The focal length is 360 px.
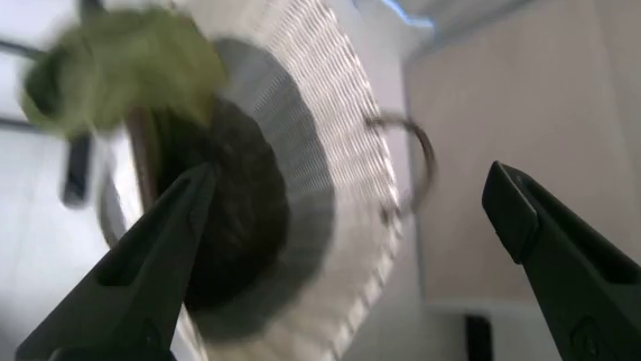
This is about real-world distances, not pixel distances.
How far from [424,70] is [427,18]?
28.2 cm

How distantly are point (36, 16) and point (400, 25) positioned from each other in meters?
1.063

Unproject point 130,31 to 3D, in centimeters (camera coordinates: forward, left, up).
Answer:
(25.8, 13.5, 10.6)

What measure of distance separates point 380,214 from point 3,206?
25.13 inches

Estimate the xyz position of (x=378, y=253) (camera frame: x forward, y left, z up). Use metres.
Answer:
(0.478, -0.077, -0.096)

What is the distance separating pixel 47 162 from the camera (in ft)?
2.184

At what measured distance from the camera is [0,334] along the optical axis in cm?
58.5

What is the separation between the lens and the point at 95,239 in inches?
26.76

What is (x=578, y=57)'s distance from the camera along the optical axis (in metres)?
0.855

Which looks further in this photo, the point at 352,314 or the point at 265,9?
the point at 265,9

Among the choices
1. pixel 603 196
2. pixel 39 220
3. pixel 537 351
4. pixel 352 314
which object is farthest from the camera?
pixel 537 351

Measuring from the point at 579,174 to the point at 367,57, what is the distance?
684 mm

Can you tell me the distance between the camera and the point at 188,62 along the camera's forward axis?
0.279 m

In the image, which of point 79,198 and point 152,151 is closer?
point 152,151

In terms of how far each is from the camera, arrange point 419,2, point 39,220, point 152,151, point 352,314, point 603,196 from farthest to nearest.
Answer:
point 419,2
point 603,196
point 39,220
point 352,314
point 152,151

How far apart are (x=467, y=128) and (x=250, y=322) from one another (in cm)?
81.4

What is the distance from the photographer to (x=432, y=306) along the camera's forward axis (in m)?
1.068

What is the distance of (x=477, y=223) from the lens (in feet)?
3.252

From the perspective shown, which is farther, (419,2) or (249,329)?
(419,2)

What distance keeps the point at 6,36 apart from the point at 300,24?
56.0cm

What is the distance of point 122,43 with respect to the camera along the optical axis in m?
0.256

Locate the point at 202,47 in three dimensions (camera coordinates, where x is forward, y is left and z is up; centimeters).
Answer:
(28.5, 9.2, 10.4)

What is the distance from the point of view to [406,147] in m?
1.204
